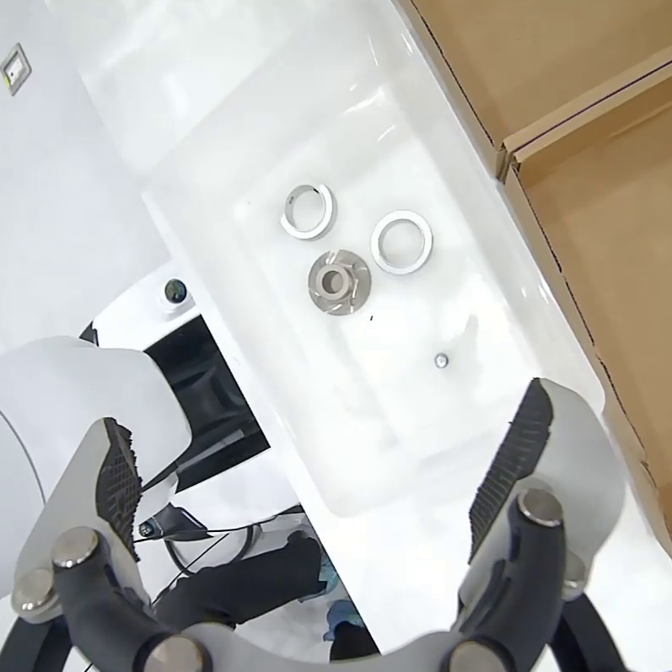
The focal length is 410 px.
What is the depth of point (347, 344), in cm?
37.1
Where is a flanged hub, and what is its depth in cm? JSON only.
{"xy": [339, 279], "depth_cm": 34.8}
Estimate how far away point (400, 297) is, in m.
0.34
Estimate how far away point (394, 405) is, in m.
0.37
